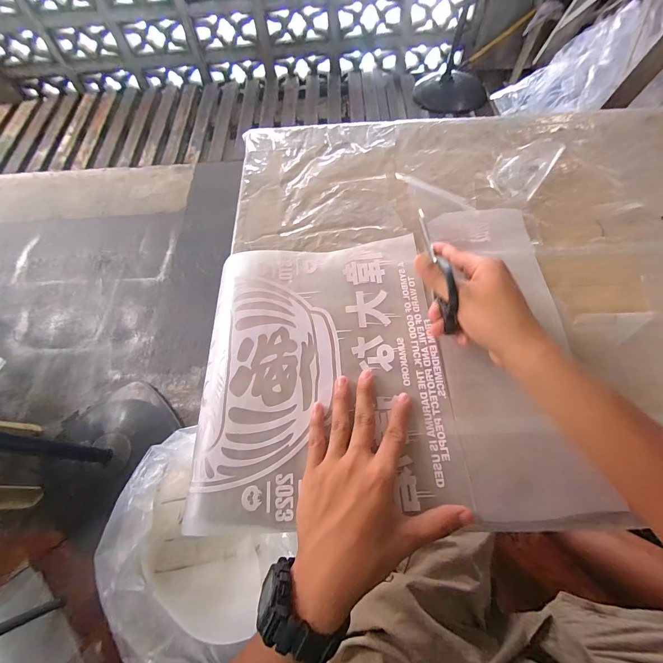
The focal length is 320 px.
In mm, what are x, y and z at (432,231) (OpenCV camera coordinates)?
(127, -126, 397)

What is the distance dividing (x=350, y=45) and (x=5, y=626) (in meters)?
2.956

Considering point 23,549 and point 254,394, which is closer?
point 254,394

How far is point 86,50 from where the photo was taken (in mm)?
1919

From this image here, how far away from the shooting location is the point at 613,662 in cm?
39.3

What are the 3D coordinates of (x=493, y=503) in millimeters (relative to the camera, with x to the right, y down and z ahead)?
(140, 148, 273)

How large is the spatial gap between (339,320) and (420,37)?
2464mm

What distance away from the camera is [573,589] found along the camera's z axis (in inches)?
32.32

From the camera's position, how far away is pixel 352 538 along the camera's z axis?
0.234m

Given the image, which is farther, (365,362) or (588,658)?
(588,658)

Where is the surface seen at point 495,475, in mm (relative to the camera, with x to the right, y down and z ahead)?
(145, 128, 280)

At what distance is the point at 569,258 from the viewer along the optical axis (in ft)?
1.228

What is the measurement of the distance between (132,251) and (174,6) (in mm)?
1492

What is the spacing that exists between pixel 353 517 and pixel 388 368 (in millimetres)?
144

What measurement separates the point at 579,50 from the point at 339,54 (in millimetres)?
1498

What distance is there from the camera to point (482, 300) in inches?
10.51

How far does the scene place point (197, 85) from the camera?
2.064 meters

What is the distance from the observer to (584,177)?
1.421ft

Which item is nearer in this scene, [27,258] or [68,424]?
[68,424]

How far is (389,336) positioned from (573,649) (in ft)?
1.523

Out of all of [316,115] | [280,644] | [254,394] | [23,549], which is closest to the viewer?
[280,644]

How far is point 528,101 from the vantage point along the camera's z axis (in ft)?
3.566

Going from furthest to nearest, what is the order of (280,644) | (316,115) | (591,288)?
(316,115) > (591,288) > (280,644)
